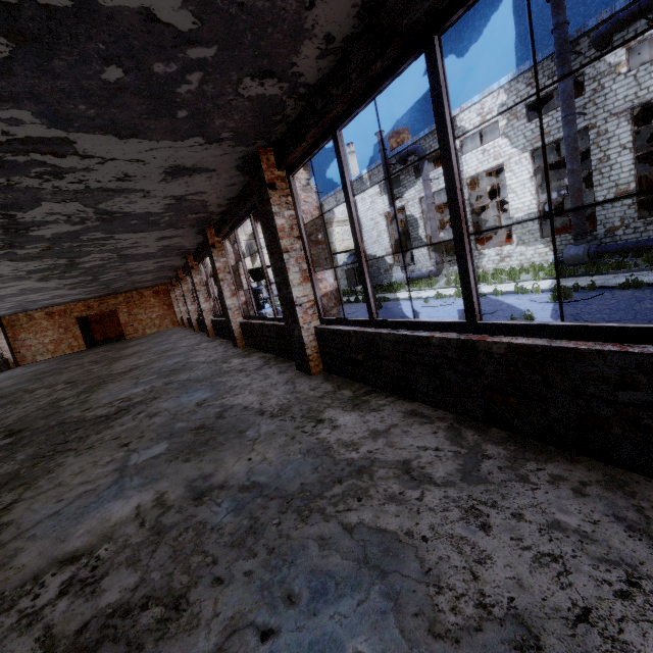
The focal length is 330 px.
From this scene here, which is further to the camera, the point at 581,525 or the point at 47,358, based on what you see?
the point at 47,358

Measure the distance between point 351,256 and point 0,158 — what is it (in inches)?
1350

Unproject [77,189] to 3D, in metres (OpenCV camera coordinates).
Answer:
(-3.30, -1.81, 4.32)

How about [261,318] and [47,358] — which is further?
[47,358]

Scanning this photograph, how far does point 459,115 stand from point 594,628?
27.2 metres

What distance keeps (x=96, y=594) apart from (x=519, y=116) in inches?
1000

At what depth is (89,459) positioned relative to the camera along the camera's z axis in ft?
11.9

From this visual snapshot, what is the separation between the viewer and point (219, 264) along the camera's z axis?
8.46m

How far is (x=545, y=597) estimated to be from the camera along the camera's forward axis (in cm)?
129

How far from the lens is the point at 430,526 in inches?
68.2

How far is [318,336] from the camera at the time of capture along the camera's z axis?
473cm

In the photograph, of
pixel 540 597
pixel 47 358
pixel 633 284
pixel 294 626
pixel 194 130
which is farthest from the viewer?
pixel 47 358

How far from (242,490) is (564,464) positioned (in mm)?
2142

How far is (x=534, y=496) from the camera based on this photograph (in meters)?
1.78

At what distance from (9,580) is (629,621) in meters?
3.22

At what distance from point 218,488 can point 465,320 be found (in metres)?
2.35

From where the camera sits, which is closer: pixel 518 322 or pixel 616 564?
pixel 616 564

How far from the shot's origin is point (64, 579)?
1.95 m

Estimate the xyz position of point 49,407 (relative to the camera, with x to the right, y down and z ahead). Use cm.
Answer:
(-568, 166, 670)

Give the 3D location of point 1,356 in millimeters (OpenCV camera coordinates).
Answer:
(-19751, 1829, 19844)

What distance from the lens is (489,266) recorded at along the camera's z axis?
76.2ft

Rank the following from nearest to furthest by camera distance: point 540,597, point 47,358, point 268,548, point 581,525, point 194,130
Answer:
point 540,597
point 581,525
point 268,548
point 194,130
point 47,358

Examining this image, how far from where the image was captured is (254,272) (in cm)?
5675
